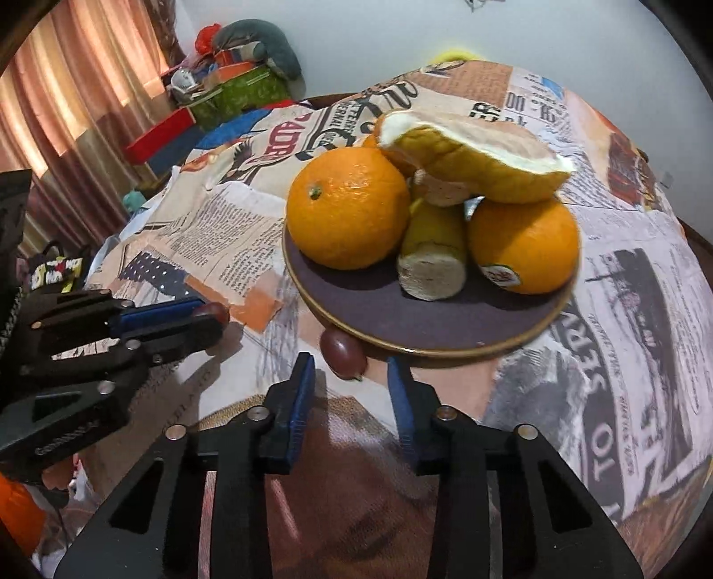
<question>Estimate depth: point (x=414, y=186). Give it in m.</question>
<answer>0.130 metres</answer>
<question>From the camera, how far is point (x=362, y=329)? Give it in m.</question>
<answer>0.126 metres</answer>
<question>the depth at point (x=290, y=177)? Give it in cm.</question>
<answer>22.2 centimetres</answer>
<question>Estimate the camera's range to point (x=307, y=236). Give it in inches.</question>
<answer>5.1 inches</answer>
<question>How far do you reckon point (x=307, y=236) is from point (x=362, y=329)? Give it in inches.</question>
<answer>2.0 inches</answer>
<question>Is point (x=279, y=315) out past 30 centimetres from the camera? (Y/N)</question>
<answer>N</answer>
